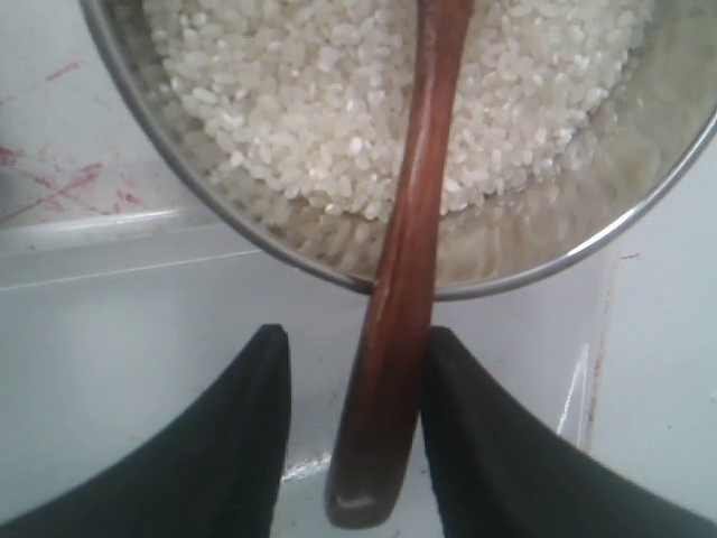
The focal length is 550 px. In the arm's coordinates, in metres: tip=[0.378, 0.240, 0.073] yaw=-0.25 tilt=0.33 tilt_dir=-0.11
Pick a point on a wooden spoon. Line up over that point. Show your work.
Wooden spoon: at (376, 428)
Where the gripper would land: (355, 390)
Gap right in the picture ≈ 0.000 m
Gap up in the picture ≈ -0.001 m
Picture right, in the arm's axes = (cos(yaw), sin(yaw)) = (cos(-0.25), sin(-0.25)) = (0.969, -0.247)
Picture up, in the arm's axes = (-sin(yaw), cos(yaw)) = (0.247, 0.969)
Move = gap right × picture right + gap up × picture up = 0.000 × (0.969, -0.247) + (-0.001) × (0.247, 0.969) = (0.000, -0.001) m
New position = tip + move = (0.378, 0.240) + (0.000, -0.001) = (0.378, 0.239) m
Length of the move = √(0.000² + (-0.001)²) = 0.001 m
Already lined up (within 0.02 m)? 0.001 < 0.02, so yes
